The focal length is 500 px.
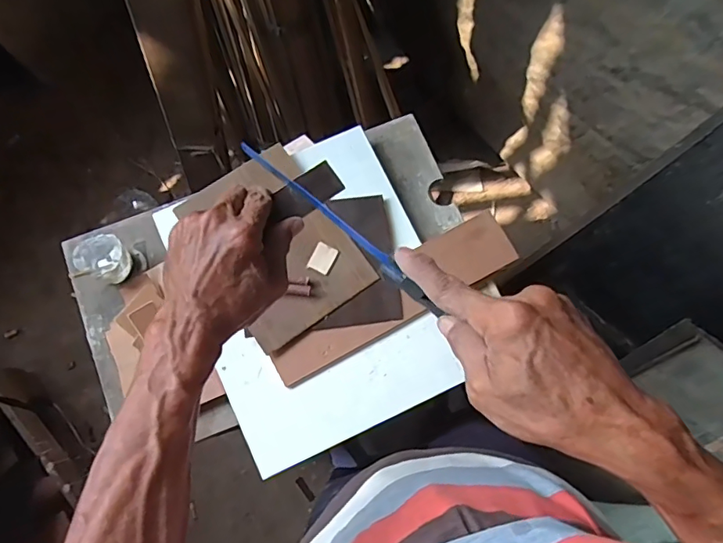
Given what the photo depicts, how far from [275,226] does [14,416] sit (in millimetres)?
981

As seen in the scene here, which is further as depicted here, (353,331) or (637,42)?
(637,42)

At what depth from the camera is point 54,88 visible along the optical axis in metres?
1.287

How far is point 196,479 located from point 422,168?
903 mm

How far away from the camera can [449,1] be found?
110.2cm

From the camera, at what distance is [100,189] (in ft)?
4.281

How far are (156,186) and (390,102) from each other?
2.172 feet

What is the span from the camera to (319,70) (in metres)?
1.147

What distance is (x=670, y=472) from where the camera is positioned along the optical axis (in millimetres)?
255

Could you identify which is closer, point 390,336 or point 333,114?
point 390,336

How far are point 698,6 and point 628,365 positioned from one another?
1.829ft

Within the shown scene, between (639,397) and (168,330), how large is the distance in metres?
0.284

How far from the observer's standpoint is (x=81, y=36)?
1.243m

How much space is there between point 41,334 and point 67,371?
119 millimetres

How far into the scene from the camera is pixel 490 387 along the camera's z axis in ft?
0.916

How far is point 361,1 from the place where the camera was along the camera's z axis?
4.259 ft

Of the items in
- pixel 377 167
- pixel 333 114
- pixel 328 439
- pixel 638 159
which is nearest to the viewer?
pixel 328 439

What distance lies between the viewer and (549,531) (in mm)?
321

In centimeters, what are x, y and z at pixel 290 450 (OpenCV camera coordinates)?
(-9.6, 24.0, 65.6)

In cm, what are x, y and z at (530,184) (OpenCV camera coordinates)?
(43.8, -22.6, 135.7)

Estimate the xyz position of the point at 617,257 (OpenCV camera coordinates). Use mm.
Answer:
(404, -21, 830)

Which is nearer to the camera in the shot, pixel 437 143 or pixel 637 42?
pixel 637 42

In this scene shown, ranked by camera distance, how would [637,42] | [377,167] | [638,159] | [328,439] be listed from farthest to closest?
[638,159] > [637,42] > [377,167] > [328,439]
